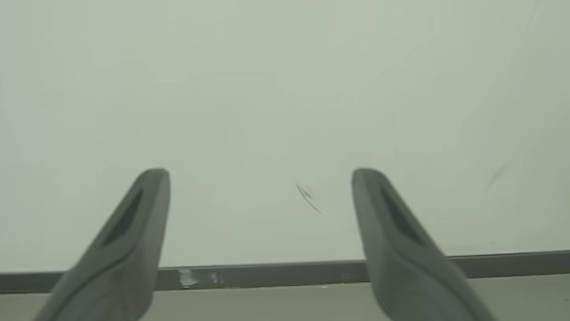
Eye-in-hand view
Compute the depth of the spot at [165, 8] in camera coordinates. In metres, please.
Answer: Roughly 0.507 m from the viewpoint.
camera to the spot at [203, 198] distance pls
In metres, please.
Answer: Roughly 0.676 m from the viewpoint.
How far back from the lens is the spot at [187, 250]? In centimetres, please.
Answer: About 73.9 cm from the camera.
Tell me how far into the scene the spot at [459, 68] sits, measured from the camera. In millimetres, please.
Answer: It's 548 mm away.
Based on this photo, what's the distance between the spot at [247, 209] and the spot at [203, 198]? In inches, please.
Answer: My estimate is 2.6 in.
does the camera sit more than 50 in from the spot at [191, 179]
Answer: Nope
